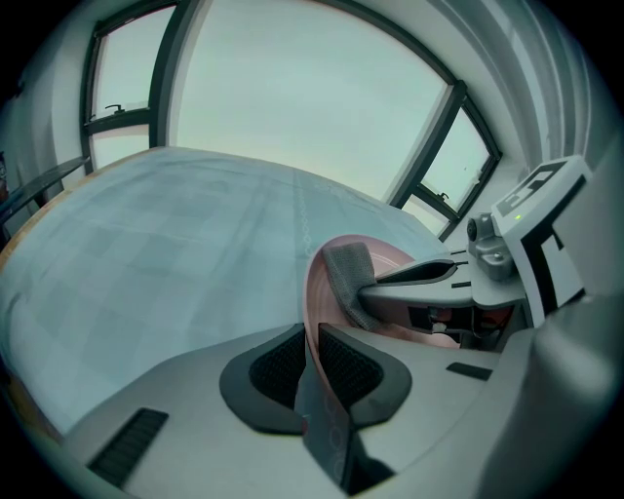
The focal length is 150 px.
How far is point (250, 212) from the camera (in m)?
0.220
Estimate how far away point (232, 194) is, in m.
0.245
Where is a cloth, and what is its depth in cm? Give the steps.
Location: (350, 279)
Opposite edges: (334, 293), (376, 282)
Size in pixels = √((376 − 334)² + (293 − 282)²) = 43 px
Real size ≈ 4.7 cm
Depth = focal length × real size / size in pixels = 150 × 4.7 / 43 = 16.4 cm
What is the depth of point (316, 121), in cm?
65.7
